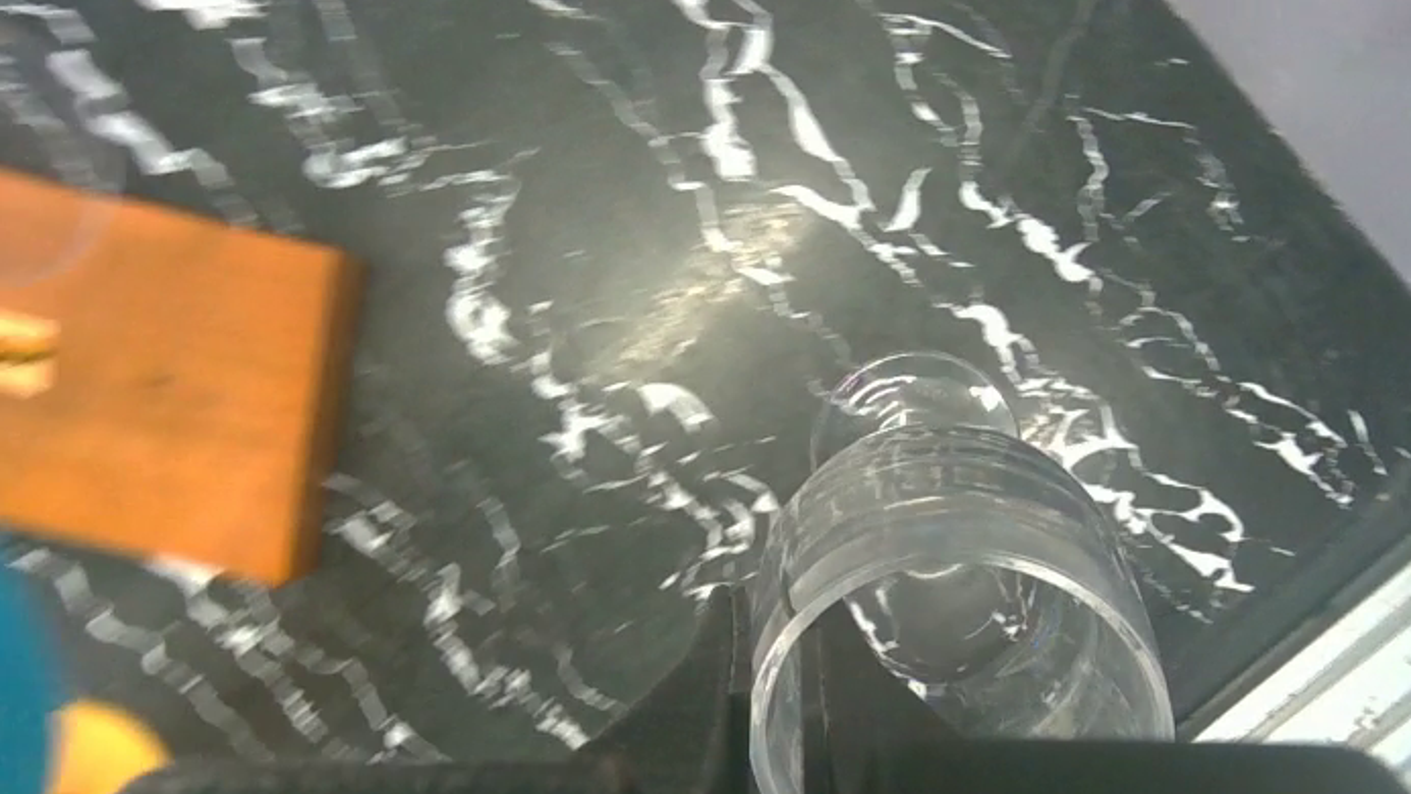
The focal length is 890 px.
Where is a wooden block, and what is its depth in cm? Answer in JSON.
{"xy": [161, 457], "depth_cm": 30.6}
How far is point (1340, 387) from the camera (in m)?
0.313
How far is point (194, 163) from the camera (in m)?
0.309
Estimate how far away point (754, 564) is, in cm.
32.7
